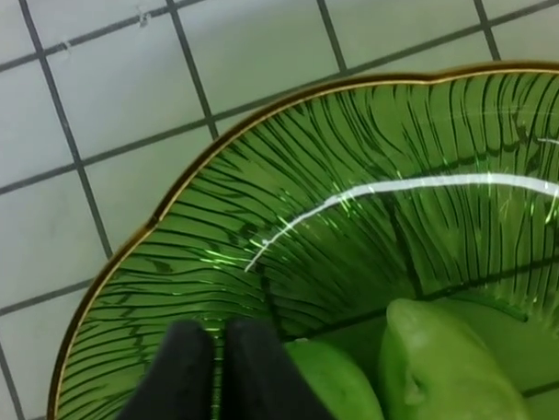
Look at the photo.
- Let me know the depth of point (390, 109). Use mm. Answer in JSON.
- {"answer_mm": 257}
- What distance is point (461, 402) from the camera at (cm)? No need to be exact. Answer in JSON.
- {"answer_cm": 24}
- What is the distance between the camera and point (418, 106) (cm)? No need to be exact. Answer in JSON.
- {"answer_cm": 26}
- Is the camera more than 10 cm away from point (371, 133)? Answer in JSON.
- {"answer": true}
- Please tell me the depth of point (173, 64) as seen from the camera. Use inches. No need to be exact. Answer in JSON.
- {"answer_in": 11}
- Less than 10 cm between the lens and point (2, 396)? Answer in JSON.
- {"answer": false}
